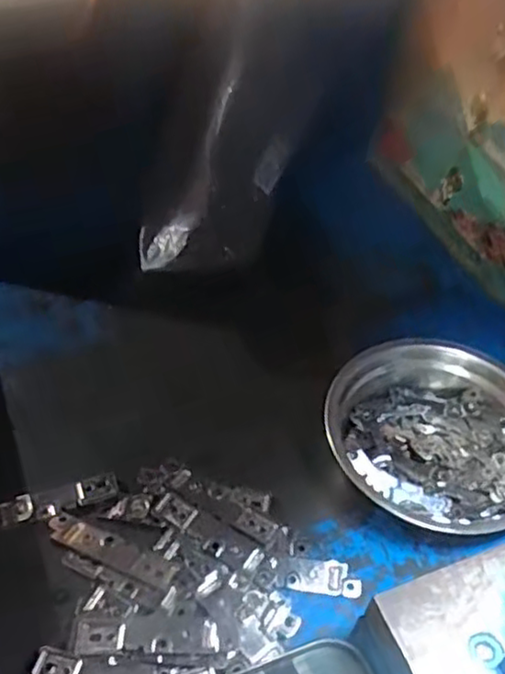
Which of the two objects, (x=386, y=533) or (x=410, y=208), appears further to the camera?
(x=410, y=208)

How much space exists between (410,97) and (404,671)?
45.6 cm

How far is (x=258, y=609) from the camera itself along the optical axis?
15.36 inches

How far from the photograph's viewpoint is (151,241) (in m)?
0.536

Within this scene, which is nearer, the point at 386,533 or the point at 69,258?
the point at 386,533

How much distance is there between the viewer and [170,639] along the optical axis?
1.211 ft

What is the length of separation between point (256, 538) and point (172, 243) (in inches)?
9.18

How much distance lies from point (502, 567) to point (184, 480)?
0.700ft

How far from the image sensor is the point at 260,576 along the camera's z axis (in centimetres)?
40.6

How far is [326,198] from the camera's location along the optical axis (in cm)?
66.1

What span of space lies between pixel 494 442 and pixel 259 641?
0.666 feet

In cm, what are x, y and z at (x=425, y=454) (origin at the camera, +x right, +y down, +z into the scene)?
(11.4, 7.7, 45.0)

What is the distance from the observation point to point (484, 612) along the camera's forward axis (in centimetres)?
30.3

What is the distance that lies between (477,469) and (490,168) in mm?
254

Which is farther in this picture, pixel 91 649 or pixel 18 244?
pixel 18 244

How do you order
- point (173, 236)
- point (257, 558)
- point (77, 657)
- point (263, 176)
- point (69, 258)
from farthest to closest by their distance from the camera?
1. point (69, 258)
2. point (263, 176)
3. point (173, 236)
4. point (257, 558)
5. point (77, 657)

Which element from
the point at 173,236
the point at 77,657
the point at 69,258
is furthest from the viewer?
the point at 69,258

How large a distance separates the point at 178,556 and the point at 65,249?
0.358m

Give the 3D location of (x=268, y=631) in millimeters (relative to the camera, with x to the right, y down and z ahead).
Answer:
(9, 167, 381)

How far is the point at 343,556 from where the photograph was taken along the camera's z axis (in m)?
0.427

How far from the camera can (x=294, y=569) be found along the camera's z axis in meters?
0.415

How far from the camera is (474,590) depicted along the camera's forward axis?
0.309 m

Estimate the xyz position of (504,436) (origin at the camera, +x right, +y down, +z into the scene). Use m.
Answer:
(0.170, 0.067, 0.460)
